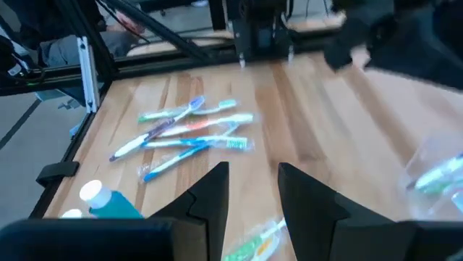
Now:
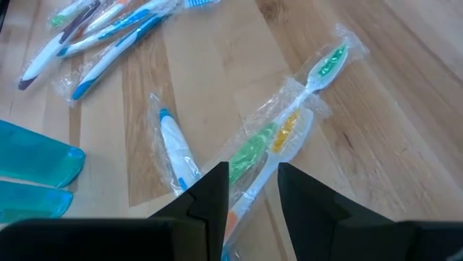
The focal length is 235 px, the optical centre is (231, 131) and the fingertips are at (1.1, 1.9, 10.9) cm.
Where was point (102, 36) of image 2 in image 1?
[170, 145]
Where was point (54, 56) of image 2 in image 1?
[137, 147]
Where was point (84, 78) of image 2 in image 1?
[153, 170]
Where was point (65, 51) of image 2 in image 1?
[144, 145]
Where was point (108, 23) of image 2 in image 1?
[176, 137]
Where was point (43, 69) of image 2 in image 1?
[127, 152]
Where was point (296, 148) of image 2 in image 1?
[267, 258]
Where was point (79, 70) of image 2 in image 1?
[151, 163]
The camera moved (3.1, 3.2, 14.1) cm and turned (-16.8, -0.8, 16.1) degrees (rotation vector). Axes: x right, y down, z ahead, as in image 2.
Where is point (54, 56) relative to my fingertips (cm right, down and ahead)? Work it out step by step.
In image 1: (137, 147)
Lens distortion: small
Without the rotation = (137, 147) rotated by (16.8, 0.8, -16.1) degrees = (139, 104)
Disparity in x = 139 − 54 = 85 px
Pixels from centre = 139 − 231 = -92 px
Depth = (focal length × move right − pixels from centre × move ahead) ÷ disparity = (235 × 3.1 − (-92) × 14.1) ÷ 85 = (728.5 − (-1297.2)) ÷ 85 = 2025.7 ÷ 85 = 23.8 cm
Right of the camera ≈ -18.2 cm
Down from the camera ≈ -7.7 cm
Offset = (right, down, depth) − fingertips = (-18.2, -7.7, 23.8) − (1.1, 1.9, 10.9) = (-19.3, -9.6, 12.9) cm
Between the fingers? no
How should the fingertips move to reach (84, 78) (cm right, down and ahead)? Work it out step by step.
In image 1: (153, 170)
Lens distortion: small
Without the rotation = (153, 170) rotated by (16.8, 0.8, -16.1) degrees = (162, 121)
Disparity in x = 162 − 84 = 78 px
Pixels from centre = 162 − 231 = -69 px
Depth = (focal length × move right − pixels from centre × move ahead) ÷ disparity = (235 × 3.1 − (-69) × 14.1) ÷ 78 = (728.5 − (-972.9)) ÷ 78 = 1701.4 ÷ 78 = 21.8 cm
Right of the camera ≈ -13.8 cm
Down from the camera ≈ -4.9 cm
Offset = (right, down, depth) − fingertips = (-13.8, -4.9, 21.8) − (1.1, 1.9, 10.9) = (-14.9, -6.8, 10.9) cm
Between the fingers? no
